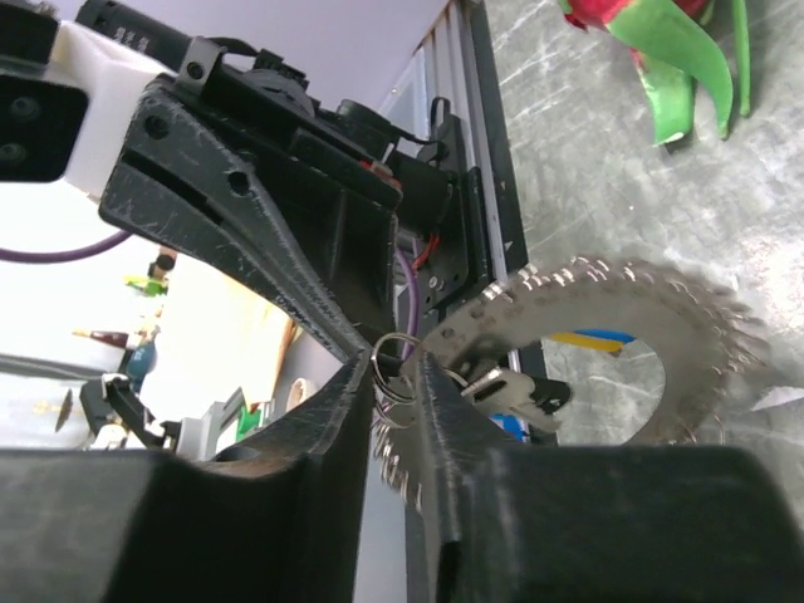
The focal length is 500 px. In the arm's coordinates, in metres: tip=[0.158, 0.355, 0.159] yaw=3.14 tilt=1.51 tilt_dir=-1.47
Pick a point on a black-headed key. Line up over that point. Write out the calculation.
Black-headed key: pixel (518, 387)
Where the gripper would land: (508, 392)
Error right in the picture ~ 0.001 m
Error up in the picture ~ 0.002 m
Picture right, in the arm's axes = (cos(yaw), sin(yaw)) = (cos(3.14), sin(3.14)) = (-1.000, 0.002)
Picture up, in the arm's axes = (-sin(yaw), cos(yaw)) = (-0.002, -1.000)
Move = error right * picture right + error up * picture up = 0.001 * (-1.000, 0.002) + 0.002 * (-0.002, -1.000) = (-0.001, -0.002) m
New position = tip + move = (0.158, 0.355) + (-0.001, -0.002) = (0.157, 0.353) m
Distance to move = sqrt((-0.001)**2 + (-0.002)**2) = 0.002 m
Lined up to begin with (within 0.02 m)? 0.002 < 0.02, so yes
